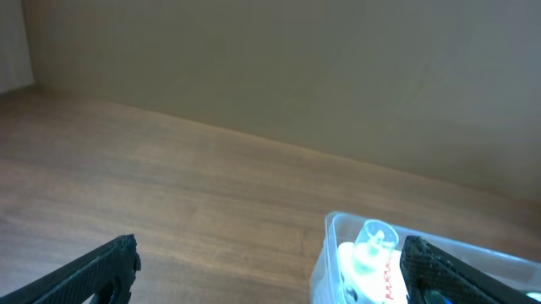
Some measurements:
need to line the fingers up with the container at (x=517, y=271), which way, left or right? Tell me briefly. Right.
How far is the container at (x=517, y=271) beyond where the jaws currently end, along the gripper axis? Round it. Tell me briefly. 0.15 metres forward.
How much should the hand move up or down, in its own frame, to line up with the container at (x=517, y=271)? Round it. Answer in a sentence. Move 0.19 metres down.
